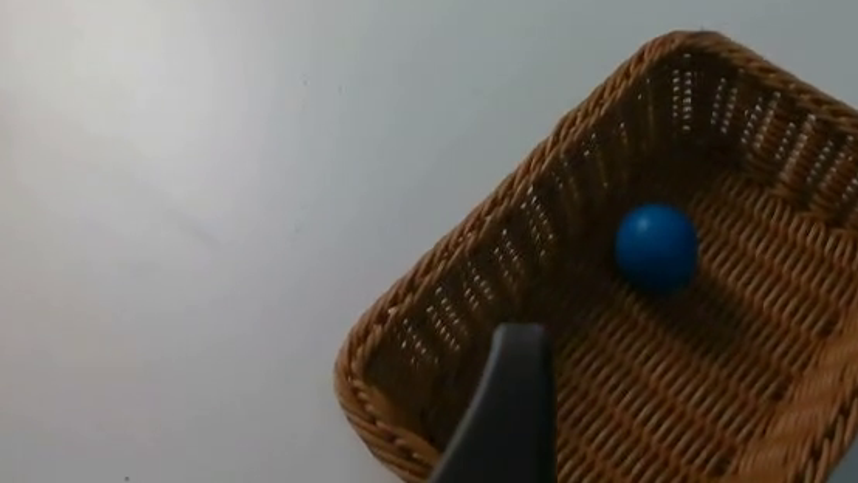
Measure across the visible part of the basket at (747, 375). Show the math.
Real span ≈ 19.5 cm
Edge pixels: (484, 202), (853, 434)
Span in the image = √((853 − 484)² + (434 − 202)²) = 436 px
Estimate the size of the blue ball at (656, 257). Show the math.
Real span ≈ 4.5 cm
Edge pixels: (656, 205), (656, 293)
Span in the image = 293 − 205 = 88 px
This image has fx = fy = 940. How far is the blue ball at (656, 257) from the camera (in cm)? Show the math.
Depth = focal length × real span / span in the image = 940 × 4.5 / 88 = 48.1 cm
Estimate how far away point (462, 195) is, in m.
0.559
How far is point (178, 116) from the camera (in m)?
0.600
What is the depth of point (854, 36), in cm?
63.6
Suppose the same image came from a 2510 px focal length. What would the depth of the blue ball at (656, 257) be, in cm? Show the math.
Depth = focal length × real span / span in the image = 2510 × 4.5 / 88 = 128.4 cm
